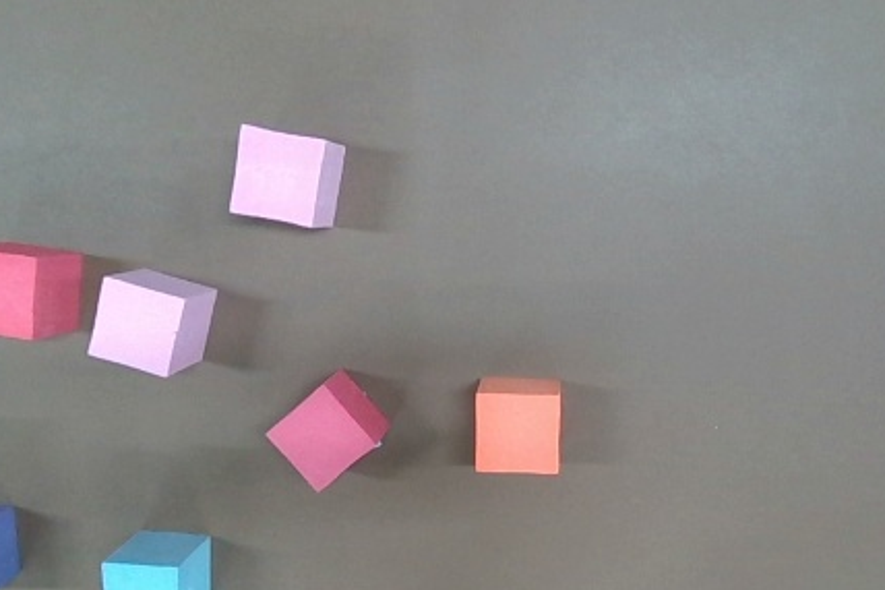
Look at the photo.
> If the arm slides the blue cube @ (156,576) to the left in the image, does that move it toward or away from the crimson cube @ (13,288)? Return JSON.
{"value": "toward"}
> In a mirrored copy of this image, which would be further right, the blue cube @ (156,576) or the crimson cube @ (13,288)? Return JSON.
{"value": "the crimson cube"}
> With y measured downward from the top of the image, whose center has the lower y number, the blue cube @ (156,576) or the crimson cube @ (13,288)? Return JSON.
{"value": "the crimson cube"}
> If this photo were rotated 180 degrees, which would then sit nearer the bottom edge, the purple block @ (151,317) or the blue cube @ (156,576)? Return JSON.
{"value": "the purple block"}
> Left or right: which direction should I push the purple block @ (151,317) to widen its gap from the photo's centre line? Return JSON.
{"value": "left"}
